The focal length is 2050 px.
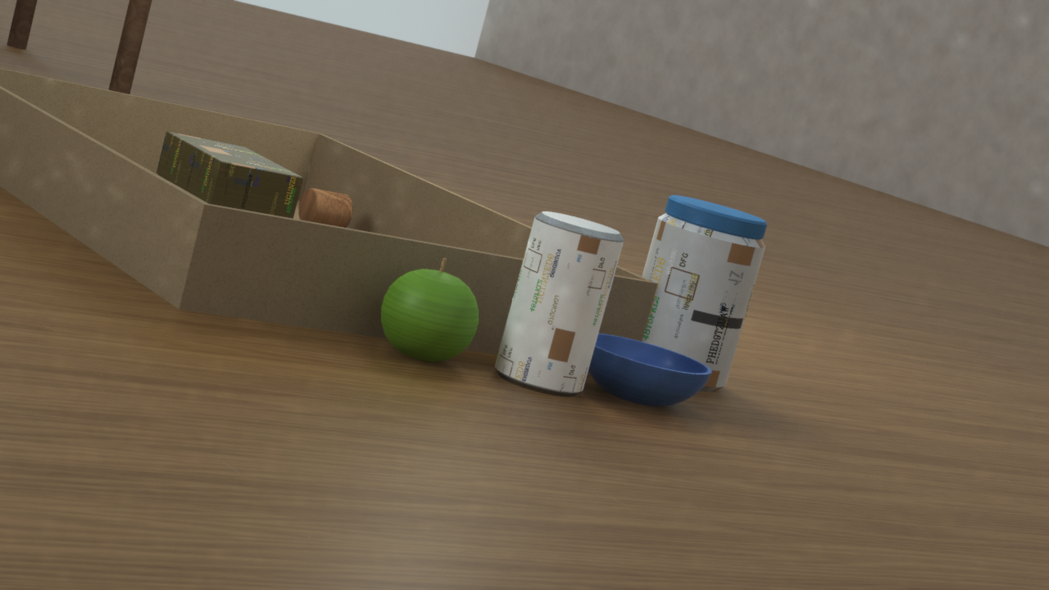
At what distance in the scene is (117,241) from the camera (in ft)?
4.944

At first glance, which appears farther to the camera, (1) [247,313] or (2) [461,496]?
(1) [247,313]

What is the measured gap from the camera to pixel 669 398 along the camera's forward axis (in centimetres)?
150.1

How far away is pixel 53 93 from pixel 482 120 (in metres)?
2.158

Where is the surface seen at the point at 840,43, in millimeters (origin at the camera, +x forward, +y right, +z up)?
(5580, 862, 688)

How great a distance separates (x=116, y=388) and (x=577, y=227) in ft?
1.336

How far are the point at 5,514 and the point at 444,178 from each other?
1896 mm

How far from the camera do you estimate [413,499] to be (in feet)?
3.533

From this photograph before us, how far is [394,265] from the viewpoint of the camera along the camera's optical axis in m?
1.490

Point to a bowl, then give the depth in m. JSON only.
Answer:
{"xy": [643, 376], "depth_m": 1.483}

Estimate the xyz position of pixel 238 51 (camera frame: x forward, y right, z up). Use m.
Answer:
(4.156, -0.582, 0.495)

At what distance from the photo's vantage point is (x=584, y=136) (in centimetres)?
440.2

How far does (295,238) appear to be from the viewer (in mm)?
1441

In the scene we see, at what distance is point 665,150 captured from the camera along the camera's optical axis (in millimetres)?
4671

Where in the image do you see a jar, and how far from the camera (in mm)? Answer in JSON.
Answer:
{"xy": [702, 281], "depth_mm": 1610}

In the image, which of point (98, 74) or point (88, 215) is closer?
point (88, 215)

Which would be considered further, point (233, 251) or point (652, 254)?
point (652, 254)

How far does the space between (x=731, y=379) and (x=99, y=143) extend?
0.560m

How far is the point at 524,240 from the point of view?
1.774 m
